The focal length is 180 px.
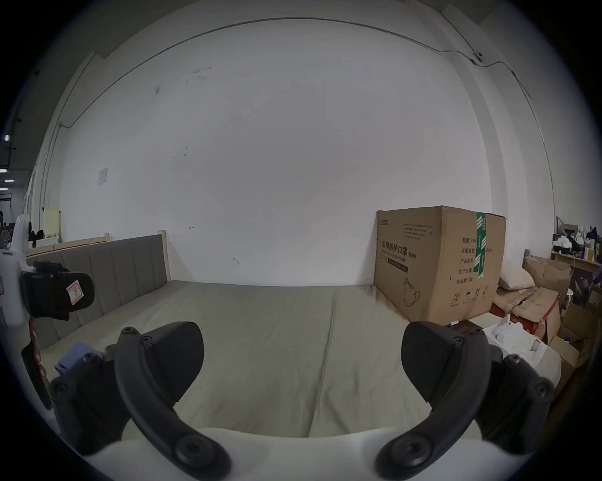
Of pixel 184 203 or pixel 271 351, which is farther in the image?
pixel 184 203

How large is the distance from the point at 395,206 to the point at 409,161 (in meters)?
0.36

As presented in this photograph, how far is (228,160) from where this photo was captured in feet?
3.42

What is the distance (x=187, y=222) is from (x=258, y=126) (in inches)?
32.50

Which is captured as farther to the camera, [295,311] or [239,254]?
[239,254]

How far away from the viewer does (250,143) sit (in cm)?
103.0

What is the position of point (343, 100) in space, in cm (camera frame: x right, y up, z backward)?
(30.3, 98.8, -98.0)

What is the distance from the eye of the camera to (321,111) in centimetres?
99.6

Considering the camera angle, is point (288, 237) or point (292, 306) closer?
point (292, 306)

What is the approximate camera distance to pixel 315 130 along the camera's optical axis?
101.8cm

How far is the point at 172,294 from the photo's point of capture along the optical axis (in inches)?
34.15

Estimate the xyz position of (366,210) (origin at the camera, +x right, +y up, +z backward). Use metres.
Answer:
(0.423, 0.195, -1.089)

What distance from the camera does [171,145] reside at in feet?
3.33

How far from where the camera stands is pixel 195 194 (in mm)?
1068

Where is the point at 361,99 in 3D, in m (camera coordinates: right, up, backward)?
(0.440, 1.028, -0.972)

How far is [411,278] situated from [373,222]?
505mm

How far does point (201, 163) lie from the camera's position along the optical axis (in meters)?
1.04

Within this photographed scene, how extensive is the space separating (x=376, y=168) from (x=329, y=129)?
40.4cm

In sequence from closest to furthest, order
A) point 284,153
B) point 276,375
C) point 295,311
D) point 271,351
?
point 276,375 < point 271,351 < point 295,311 < point 284,153

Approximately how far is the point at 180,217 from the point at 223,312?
78.3 cm

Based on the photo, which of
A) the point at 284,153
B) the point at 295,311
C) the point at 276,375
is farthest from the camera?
the point at 284,153

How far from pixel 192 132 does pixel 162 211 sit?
635 millimetres

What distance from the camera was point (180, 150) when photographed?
3.361ft
